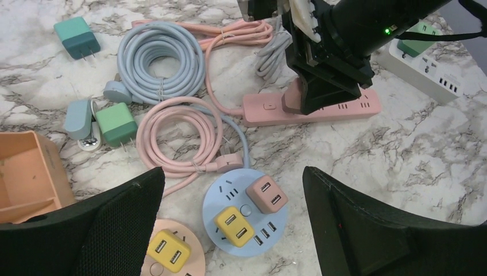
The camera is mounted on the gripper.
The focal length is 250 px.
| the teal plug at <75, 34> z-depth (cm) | 33.8 |
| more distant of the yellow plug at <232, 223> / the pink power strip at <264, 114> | pink power strip |
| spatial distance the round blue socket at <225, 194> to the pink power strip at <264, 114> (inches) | 4.9 |
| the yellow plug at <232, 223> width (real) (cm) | 2.7 |
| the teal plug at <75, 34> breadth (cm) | 4.1 |
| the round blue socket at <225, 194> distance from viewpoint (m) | 0.313 |
